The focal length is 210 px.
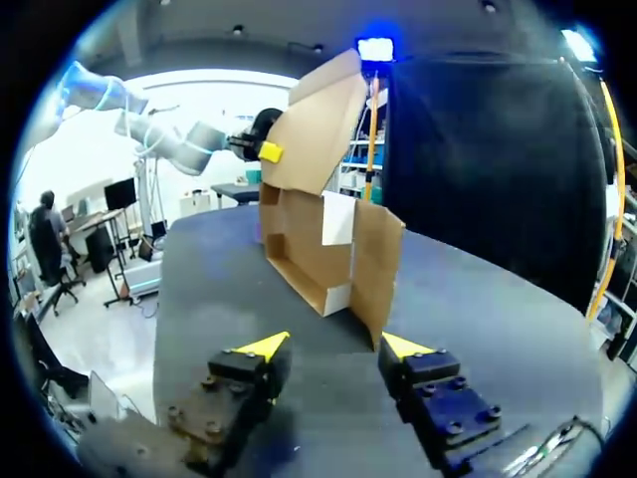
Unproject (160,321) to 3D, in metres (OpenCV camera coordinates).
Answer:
(-0.222, 0.084, 0.190)

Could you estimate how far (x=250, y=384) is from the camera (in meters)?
0.063

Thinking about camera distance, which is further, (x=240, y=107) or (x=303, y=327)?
(x=240, y=107)

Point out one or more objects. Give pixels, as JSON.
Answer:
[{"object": "box", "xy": [318, 229]}]

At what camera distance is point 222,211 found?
73.8cm

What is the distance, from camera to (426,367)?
0.067 m

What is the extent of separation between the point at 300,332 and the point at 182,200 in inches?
113.92

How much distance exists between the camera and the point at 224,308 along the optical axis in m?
0.239

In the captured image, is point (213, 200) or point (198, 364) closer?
point (198, 364)

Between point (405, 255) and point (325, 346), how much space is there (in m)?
0.320

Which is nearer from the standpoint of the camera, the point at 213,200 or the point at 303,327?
the point at 303,327

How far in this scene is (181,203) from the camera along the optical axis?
218.7cm

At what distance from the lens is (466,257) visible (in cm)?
48.1

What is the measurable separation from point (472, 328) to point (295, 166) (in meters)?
0.315

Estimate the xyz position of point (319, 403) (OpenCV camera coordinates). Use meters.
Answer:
(-0.011, 0.122, 0.141)

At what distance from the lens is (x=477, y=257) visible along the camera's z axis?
491 millimetres

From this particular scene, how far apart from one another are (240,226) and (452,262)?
0.578 meters

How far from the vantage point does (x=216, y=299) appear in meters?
0.254
